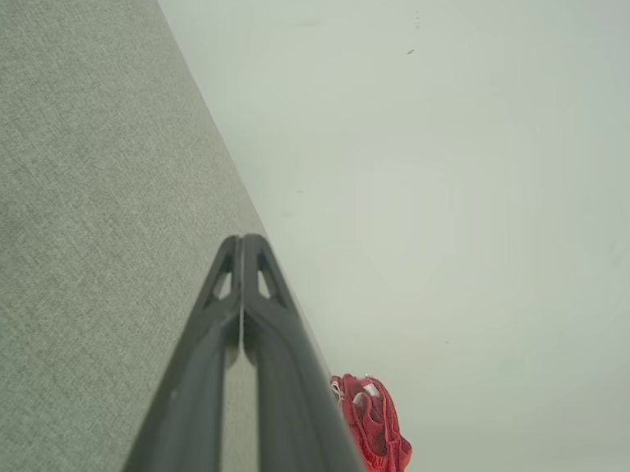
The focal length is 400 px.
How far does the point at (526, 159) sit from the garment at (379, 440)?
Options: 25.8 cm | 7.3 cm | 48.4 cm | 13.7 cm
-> 48.4 cm
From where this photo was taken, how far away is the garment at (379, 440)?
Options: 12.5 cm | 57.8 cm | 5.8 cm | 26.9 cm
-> 57.8 cm
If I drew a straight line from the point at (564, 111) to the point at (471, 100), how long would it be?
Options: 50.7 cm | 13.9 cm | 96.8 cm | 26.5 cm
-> 13.9 cm
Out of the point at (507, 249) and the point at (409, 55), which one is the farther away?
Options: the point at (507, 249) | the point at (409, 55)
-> the point at (507, 249)
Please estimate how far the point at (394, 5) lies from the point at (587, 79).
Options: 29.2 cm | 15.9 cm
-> 29.2 cm
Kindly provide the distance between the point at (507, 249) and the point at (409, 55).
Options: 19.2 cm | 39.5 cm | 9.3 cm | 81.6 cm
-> 39.5 cm
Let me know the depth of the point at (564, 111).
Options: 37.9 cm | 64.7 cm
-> 64.7 cm
